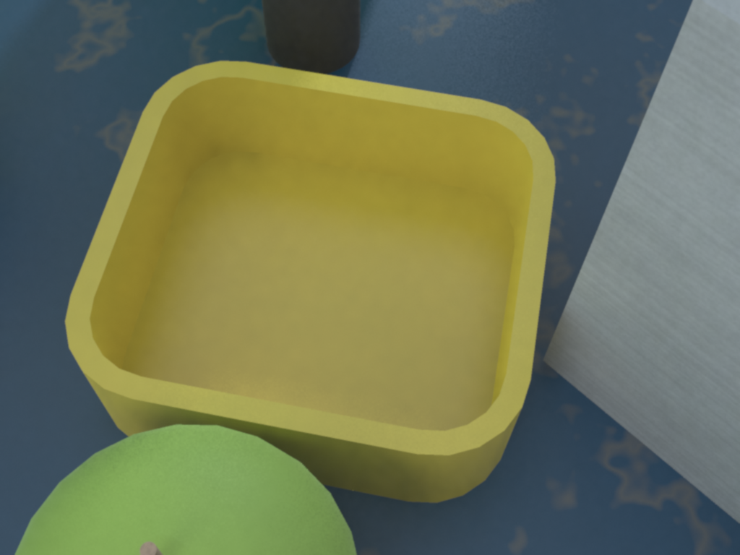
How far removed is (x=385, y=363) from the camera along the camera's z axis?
0.230 metres

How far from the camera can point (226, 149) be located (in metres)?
0.258

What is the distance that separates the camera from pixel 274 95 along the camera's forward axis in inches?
9.31

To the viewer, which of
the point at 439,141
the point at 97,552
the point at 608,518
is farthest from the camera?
the point at 439,141

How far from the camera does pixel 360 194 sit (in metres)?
0.253

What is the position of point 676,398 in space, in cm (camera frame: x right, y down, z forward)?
(6.4, 2.5, 20.0)

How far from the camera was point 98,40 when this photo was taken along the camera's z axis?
0.282 metres

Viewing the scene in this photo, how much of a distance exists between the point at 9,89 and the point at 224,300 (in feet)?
0.313

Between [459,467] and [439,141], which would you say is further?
[439,141]

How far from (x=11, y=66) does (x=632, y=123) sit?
17.8 centimetres

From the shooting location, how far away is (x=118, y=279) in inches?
8.53

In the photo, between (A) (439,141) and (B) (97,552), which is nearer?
(B) (97,552)

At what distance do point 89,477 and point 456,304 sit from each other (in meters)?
0.104

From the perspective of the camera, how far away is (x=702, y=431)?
201mm

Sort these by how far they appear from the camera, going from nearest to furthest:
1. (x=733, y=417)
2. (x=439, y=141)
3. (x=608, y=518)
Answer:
(x=733, y=417) → (x=608, y=518) → (x=439, y=141)

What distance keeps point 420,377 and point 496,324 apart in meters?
0.024

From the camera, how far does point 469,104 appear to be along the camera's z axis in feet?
0.753

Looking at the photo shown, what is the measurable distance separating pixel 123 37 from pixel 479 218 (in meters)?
0.119

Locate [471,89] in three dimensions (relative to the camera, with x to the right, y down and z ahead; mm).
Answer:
(29, -54, 274)

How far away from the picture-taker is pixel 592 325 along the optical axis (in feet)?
0.675

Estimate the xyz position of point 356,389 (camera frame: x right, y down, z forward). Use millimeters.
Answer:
(-3, 26, 226)

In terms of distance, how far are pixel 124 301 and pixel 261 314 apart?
33 mm
